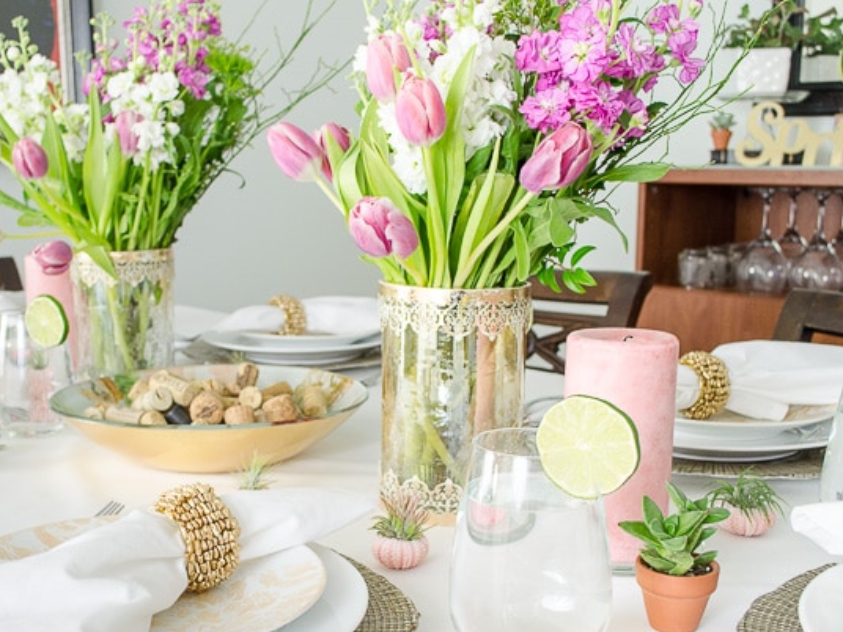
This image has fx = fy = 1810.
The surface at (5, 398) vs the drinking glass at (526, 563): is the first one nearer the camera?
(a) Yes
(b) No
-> (b)
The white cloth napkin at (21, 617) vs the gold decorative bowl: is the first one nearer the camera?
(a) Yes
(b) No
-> (a)
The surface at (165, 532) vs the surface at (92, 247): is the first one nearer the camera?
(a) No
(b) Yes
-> (b)
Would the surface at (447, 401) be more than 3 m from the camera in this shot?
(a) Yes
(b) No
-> (b)
